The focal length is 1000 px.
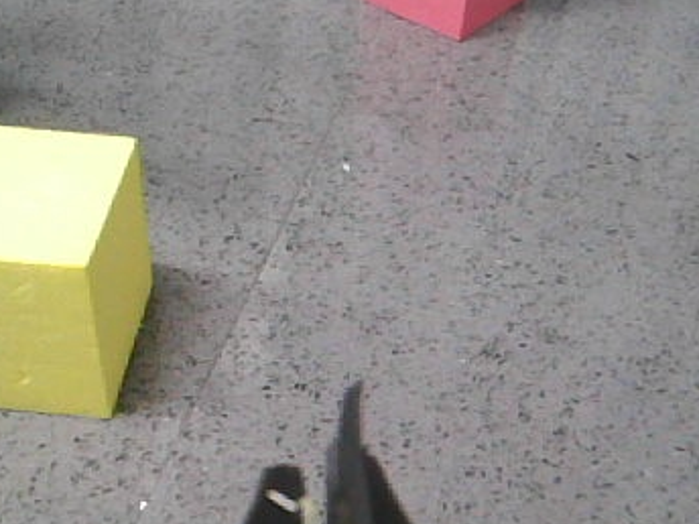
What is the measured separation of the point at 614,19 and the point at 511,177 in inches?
6.03

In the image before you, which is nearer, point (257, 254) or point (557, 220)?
point (257, 254)

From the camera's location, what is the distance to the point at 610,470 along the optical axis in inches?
11.71

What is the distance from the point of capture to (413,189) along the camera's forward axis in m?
0.393

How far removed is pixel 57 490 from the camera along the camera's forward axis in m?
0.279

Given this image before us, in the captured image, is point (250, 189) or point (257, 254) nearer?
point (257, 254)

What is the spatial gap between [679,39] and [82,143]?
320mm

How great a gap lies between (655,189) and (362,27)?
0.166 metres

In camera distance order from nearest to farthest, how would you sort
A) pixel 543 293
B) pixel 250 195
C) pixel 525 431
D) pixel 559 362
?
pixel 525 431 < pixel 559 362 < pixel 543 293 < pixel 250 195

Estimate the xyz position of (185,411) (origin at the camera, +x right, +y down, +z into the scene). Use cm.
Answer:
(-5.0, 4.5, 30.3)

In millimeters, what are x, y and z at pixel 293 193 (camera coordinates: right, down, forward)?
(-22, -26, 386)

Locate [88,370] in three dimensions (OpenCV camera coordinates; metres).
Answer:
(-0.075, 0.031, 0.285)

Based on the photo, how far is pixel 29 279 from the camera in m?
0.262

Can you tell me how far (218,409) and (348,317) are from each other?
0.191 ft

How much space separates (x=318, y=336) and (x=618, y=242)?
0.405ft

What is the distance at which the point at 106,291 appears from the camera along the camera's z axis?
28.0cm

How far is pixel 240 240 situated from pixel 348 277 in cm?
4.3

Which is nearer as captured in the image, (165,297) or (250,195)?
(165,297)

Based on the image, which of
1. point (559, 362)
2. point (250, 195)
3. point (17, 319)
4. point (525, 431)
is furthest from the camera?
point (250, 195)

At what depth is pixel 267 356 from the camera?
1.056ft

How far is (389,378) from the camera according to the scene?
31.8cm

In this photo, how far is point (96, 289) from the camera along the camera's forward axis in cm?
27.0

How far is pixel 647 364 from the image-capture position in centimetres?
33.1
